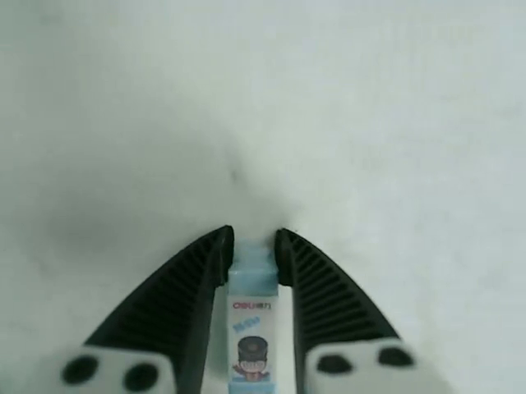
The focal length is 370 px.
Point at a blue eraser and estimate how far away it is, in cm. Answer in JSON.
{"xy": [252, 321], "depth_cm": 13.7}
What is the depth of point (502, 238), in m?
0.182
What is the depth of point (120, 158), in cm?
15.9
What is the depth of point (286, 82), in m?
0.155
